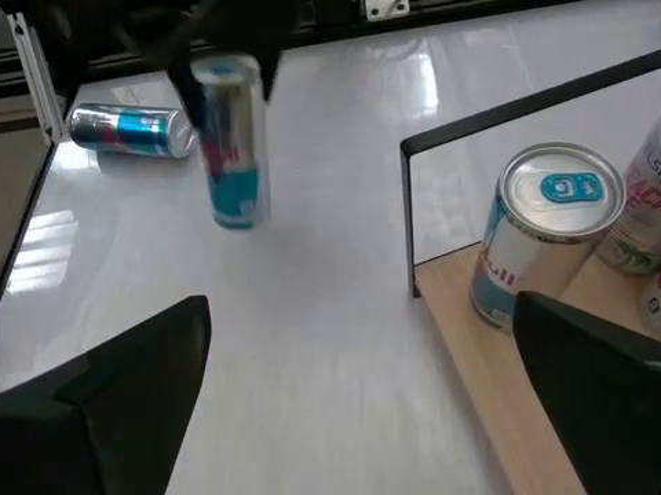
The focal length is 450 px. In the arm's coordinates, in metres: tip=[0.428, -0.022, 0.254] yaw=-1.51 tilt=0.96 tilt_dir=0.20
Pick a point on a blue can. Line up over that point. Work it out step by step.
Blue can: at (543, 235)
Going straight down, the gripper lands at: (404, 464)
Error right in the image ≈ 0.073 m
Error up in the image ≈ 0.066 m
Image right, in the arm's axes = (cos(yaw), sin(yaw)) = (cos(-1.51), sin(-1.51)) = (0.061, -0.998)
Image up, in the arm's axes = (-sin(yaw), cos(yaw)) = (0.998, 0.061)
Move = error right × image right + error up × image up = 0.073 × (0.061, -0.998) + 0.066 × (0.998, 0.061) = (0.070, -0.069) m
New position = tip + move = (0.428, -0.022) + (0.070, -0.069) = (0.498, -0.091) m
Length of the move = √(0.070² + (-0.069)²) = 0.098 m
Lined up before the move (within 0.02 m)? 0.098 ≥ 0.02, so no
